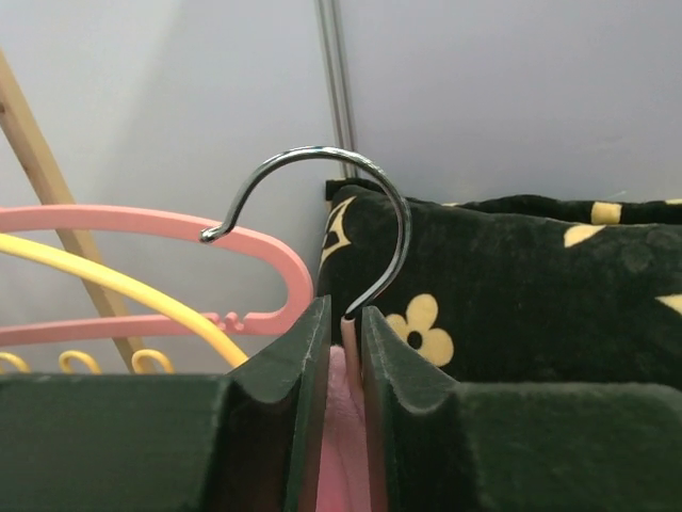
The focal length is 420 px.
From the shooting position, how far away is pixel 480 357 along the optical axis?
1.661 ft

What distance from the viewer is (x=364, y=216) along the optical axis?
0.678 meters

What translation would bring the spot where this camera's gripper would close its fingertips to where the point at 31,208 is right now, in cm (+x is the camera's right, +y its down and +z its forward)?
(-20.9, -5.2, 12.3)

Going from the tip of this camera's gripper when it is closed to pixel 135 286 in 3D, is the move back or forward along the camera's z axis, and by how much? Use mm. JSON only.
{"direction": "forward", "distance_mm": 70}

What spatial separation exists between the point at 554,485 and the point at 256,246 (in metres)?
0.246

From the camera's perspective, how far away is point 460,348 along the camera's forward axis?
519 millimetres

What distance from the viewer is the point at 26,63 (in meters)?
0.426

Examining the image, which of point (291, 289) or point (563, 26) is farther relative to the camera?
point (563, 26)

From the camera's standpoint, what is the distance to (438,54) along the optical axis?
63.8 cm

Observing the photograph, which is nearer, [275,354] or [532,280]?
[275,354]

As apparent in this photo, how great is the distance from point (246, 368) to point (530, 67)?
63.1cm

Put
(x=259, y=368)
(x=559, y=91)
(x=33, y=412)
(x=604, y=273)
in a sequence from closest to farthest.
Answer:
(x=33, y=412) → (x=259, y=368) → (x=604, y=273) → (x=559, y=91)

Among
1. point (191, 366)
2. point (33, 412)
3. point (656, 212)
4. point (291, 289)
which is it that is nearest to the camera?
point (33, 412)

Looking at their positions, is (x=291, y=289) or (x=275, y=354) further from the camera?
(x=291, y=289)

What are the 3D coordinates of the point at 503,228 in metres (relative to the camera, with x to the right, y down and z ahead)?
(0.205, -0.041, 0.547)

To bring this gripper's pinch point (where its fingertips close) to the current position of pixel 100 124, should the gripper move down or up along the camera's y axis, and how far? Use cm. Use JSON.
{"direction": "up", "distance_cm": 17.9}

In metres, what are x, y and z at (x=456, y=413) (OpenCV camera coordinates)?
(0.009, 0.012, 0.034)

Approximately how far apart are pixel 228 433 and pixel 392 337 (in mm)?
72

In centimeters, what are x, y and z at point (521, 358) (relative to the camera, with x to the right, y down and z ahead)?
(20.1, 11.4, 47.7)

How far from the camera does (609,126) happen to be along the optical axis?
1.809ft

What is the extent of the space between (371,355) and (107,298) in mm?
335

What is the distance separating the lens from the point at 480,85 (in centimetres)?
62.3

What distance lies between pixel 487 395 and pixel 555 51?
2.122ft

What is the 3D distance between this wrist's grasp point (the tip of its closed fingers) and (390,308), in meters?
0.438

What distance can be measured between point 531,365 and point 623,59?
1.297 feet

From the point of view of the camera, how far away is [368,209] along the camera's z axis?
687 millimetres

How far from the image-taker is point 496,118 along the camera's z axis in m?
0.633
